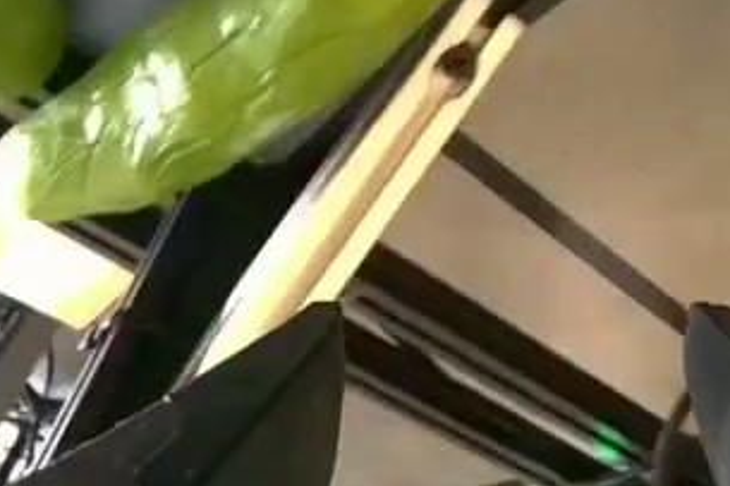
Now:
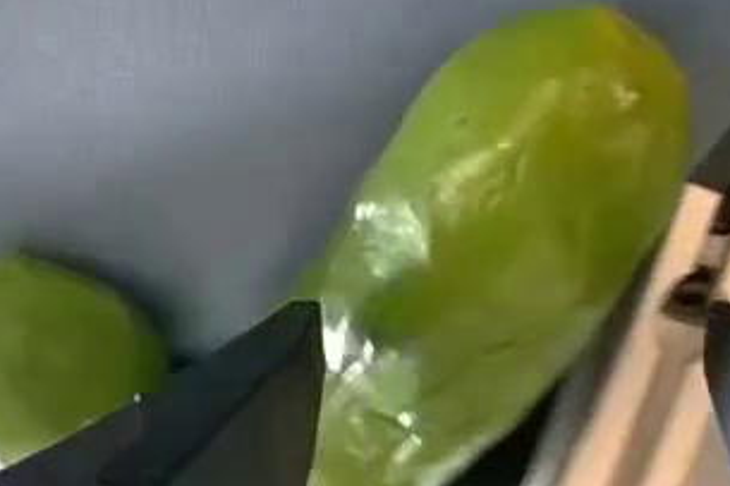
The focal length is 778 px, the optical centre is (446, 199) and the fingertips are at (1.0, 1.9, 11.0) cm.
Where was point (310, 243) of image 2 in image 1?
out of view
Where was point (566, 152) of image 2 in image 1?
out of view
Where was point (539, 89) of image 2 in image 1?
out of view
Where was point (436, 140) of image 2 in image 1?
out of view
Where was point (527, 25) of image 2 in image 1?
out of view
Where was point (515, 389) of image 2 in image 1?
[342, 70]
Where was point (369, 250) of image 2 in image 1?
out of view
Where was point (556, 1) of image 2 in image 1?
out of view
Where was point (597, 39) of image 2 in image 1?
out of view
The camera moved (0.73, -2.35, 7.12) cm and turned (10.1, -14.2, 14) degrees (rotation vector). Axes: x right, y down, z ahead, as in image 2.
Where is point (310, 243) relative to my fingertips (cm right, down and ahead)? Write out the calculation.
In image 1: out of view, so can't triangulate
Depth ≈ 15.8 cm
Right of the camera = (x − centre x) × depth ÷ focal length = (310 − 446) × 15.8 ÷ 778 = -2.8 cm
Down from the camera = (y − centre y) × depth ÷ focal length = (243 − 199) × 15.8 ÷ 778 = 0.9 cm
Offset = (right, down, depth) − fingertips = (-2.8, 0.9, 15.8) − (1.0, 1.9, 11.0) = (-3.8, -1.0, 4.8) cm
Would the fingertips close on that exact spot? no
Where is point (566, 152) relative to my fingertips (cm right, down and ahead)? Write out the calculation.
In image 1: out of view, so can't triangulate
Depth ≈ 9.8 cm
Right of the camera = (x − centre x) × depth ÷ focal length = (566 − 446) × 9.8 ÷ 778 = 1.5 cm
Down from the camera = (y − centre y) × depth ÷ focal length = (152 − 199) × 9.8 ÷ 778 = -0.6 cm
Offset = (right, down, depth) − fingertips = (1.5, -0.6, 9.8) − (1.0, 1.9, 11.0) = (0.5, -2.5, -1.2) cm
Would the fingertips close on that exact spot? no
